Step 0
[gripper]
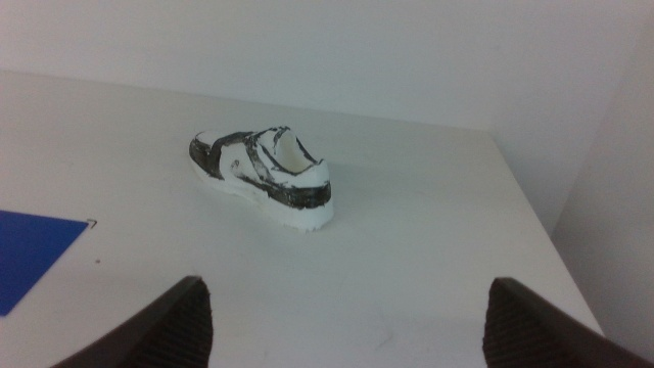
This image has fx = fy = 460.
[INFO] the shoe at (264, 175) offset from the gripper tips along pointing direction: 263mm
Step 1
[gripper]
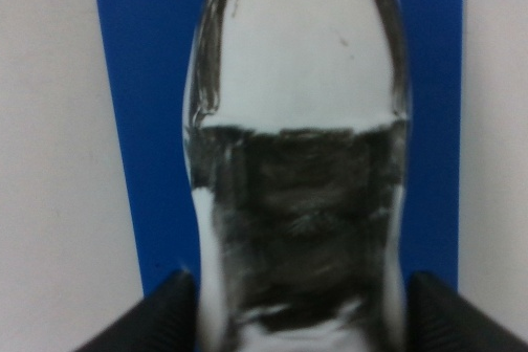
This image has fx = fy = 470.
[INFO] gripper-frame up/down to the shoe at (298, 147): 47mm up
